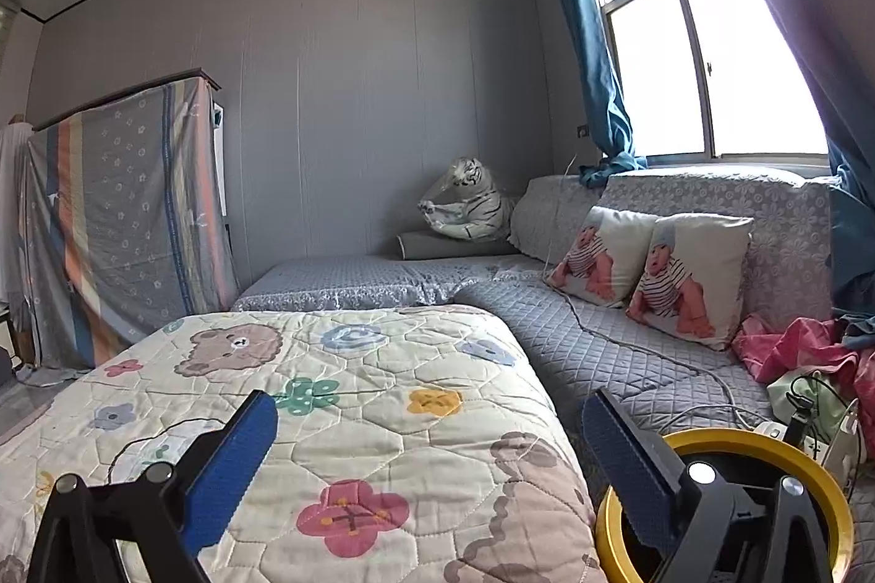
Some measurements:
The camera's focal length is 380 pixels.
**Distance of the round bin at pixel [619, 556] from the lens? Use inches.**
About 8 in

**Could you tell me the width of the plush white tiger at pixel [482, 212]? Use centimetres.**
About 54 cm

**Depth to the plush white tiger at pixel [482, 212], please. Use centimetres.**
About 231 cm

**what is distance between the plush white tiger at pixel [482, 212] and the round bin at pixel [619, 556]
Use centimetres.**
About 222 cm

